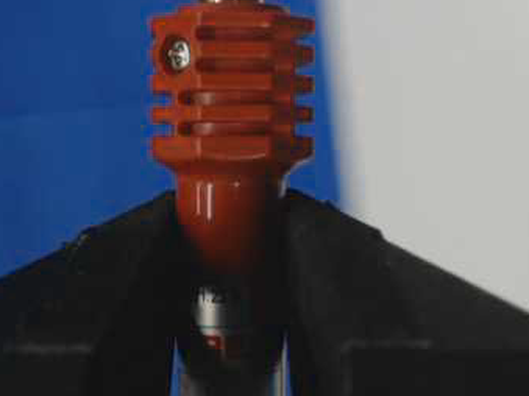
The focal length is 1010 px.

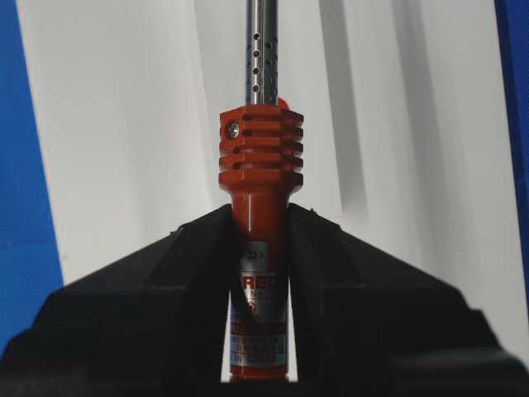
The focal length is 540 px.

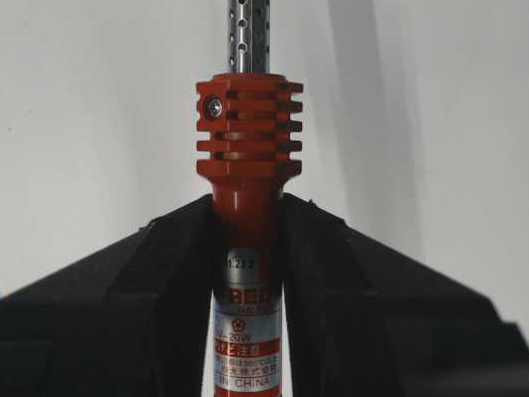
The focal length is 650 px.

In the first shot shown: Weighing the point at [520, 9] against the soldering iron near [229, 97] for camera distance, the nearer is the soldering iron near [229, 97].
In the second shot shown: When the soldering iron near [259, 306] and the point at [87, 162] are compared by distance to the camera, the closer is the soldering iron near [259, 306].
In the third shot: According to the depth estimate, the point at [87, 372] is 7 cm from the camera.
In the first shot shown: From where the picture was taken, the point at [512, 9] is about 31 cm away.
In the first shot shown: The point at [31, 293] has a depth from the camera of 10 cm.
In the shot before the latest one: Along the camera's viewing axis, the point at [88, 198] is 26 cm out.
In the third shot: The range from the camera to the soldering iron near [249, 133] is 14 cm.
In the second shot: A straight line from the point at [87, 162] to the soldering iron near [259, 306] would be 15 cm long.
